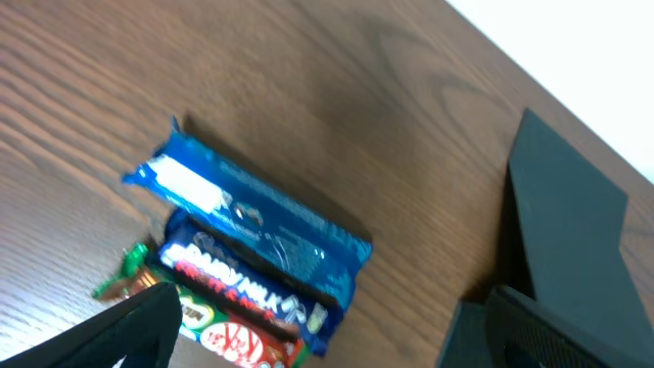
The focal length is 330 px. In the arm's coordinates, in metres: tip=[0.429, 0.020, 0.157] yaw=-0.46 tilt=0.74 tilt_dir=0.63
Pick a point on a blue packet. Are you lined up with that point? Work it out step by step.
Blue packet: at (187, 174)
Going straight down, the gripper lands at: (245, 269)
Offset right in the picture ≈ -0.041 m
Offset up in the picture ≈ 0.058 m
Picture right, in the arm's axes = (cos(yaw), sin(yaw)) = (cos(-0.46), sin(-0.46)) = (0.896, -0.444)
Picture up, in the arm's axes = (-sin(yaw), cos(yaw)) = (0.444, 0.896)
Move = offset right * picture right + offset up * picture up = -0.041 * (0.896, -0.444) + 0.058 * (0.444, 0.896) = (-0.011, 0.070) m
Target = tip + move = (0.429, 0.020) + (-0.011, 0.070) = (0.418, 0.090) m
Distance to move = sqrt((-0.011)^2 + 0.070^2) = 0.071 m
Lined up (within 0.02 m)? 0.071 >= 0.02, so no
